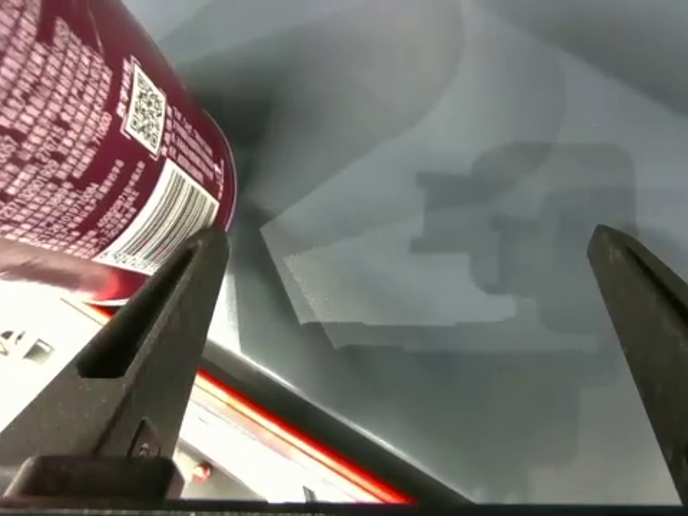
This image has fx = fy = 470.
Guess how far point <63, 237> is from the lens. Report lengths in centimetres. 9.8cm
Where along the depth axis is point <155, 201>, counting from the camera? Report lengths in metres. 0.109m
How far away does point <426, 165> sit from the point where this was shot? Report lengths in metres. 0.147m
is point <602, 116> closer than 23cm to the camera yes
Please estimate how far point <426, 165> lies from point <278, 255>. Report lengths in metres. 0.053m
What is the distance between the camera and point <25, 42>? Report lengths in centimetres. 7.0cm
